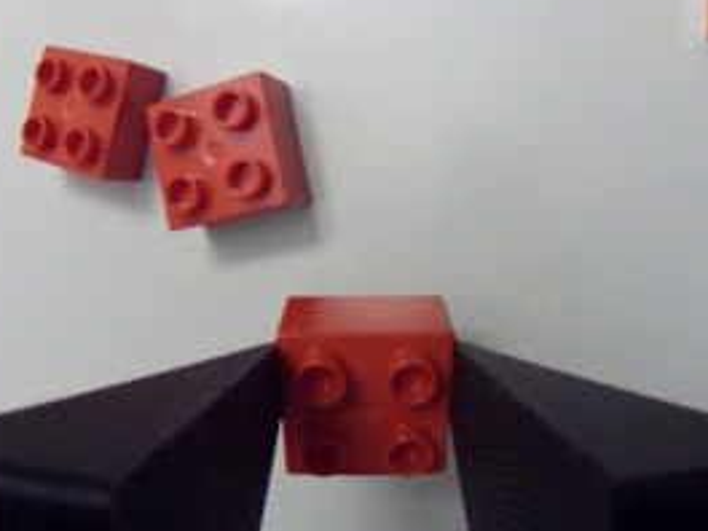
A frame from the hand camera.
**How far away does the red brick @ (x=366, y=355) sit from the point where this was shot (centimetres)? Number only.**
10.4

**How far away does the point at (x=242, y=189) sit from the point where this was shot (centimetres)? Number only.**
13.5

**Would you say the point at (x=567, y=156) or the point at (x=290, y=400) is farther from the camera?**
point at (x=567, y=156)

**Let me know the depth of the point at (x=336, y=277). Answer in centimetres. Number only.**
15.2

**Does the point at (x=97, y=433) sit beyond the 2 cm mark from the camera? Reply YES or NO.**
YES

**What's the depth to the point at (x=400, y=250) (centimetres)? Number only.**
14.8

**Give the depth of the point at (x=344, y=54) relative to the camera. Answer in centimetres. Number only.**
14.5

